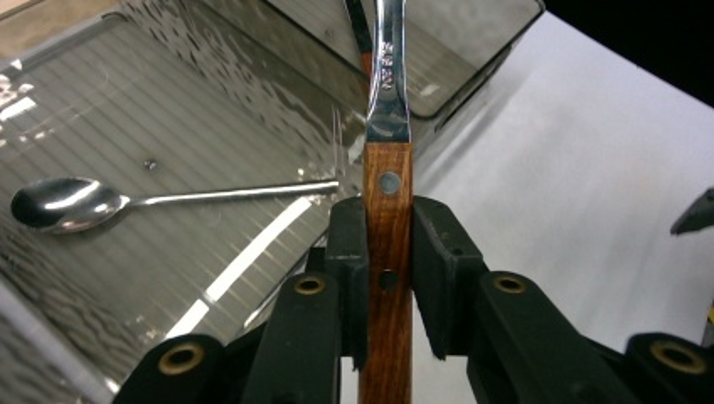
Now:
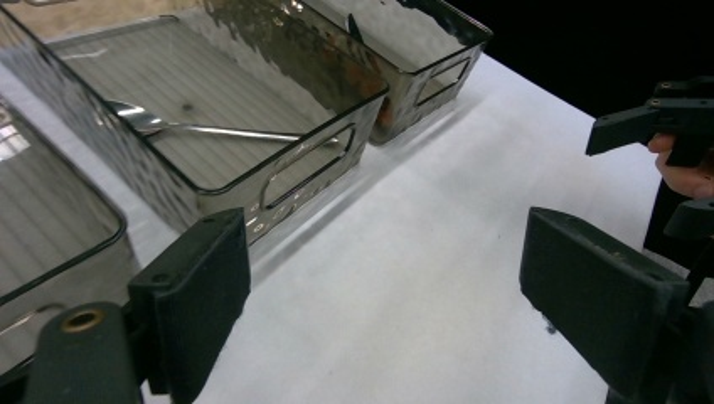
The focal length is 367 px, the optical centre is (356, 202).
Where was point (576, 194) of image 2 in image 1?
[639, 213]
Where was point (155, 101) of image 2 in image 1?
[111, 162]
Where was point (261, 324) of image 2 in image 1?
out of view
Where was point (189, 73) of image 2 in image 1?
[147, 105]
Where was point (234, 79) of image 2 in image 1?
[205, 106]
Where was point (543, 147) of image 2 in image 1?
[599, 144]
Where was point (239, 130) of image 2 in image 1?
[216, 189]
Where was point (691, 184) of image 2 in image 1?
out of view
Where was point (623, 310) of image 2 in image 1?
on the gripper
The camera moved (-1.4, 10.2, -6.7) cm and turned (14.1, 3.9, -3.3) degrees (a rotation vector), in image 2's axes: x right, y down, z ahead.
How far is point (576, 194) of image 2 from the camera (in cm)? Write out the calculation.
Same point in image 1: (639, 213)
Lens distortion: small
Without the rotation = (639, 213) rotated by (-14.1, -3.9, 3.3) degrees = (608, 319)
Disparity in y = 319 − 194 = 125 px
Pixels from centre = 319 − 202 = 117 px
Depth = (focal length × move down − pixels from centre × move ahead) / disparity = (367 × 10.2 − 117 × (-6.7)) / 125 = (3743.4 − (-783.9)) / 125 = 4527.3 / 125 = 36.2 cm
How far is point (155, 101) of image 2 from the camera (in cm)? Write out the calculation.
Same point in image 1: (111, 162)
Lens distortion: small
Without the rotation = (111, 162) rotated by (-14.1, -3.9, 3.3) degrees = (74, 237)
Disparity in y = 237 − 101 = 136 px
Pixels from centre = 237 − 202 = 35 px
Depth = (focal length × move down − pixels from centre × move ahead) / disparity = (367 × 10.2 − 35 × (-6.7)) / 136 = (3743.4 − (-234.5)) / 136 = 3977.9 / 136 = 29.2 cm
